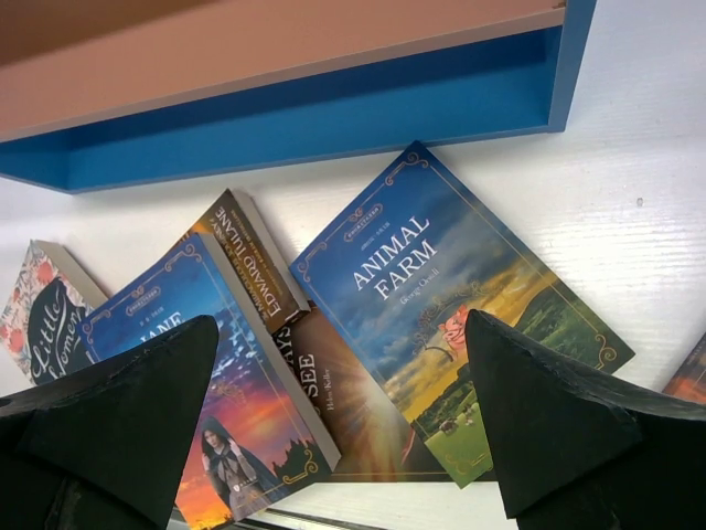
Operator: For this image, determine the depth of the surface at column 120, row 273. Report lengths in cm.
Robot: 45.3 cm
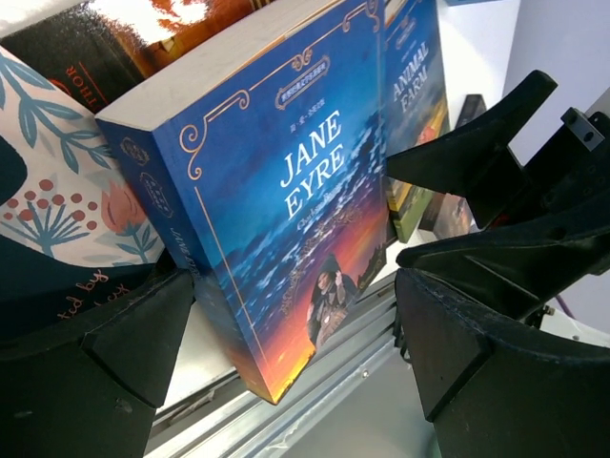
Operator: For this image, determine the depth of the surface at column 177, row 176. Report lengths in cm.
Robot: 10.9 cm
